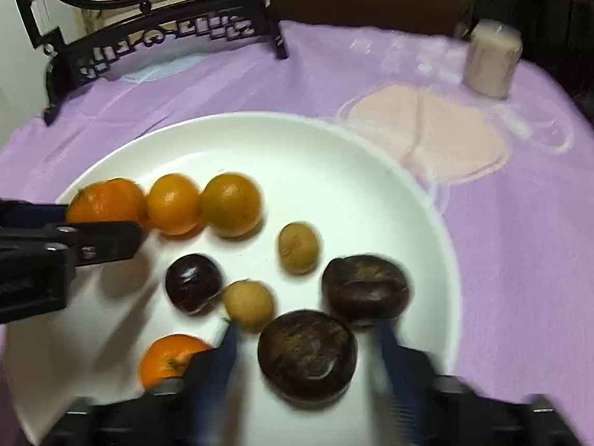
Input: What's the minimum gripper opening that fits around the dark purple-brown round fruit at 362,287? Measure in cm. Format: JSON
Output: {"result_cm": 3.7}
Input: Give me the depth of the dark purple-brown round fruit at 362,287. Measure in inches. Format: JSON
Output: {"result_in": 5.2}
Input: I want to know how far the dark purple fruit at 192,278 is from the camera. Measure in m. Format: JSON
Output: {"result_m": 0.145}
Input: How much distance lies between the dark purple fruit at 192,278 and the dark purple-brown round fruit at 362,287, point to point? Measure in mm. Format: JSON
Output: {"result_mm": 79}
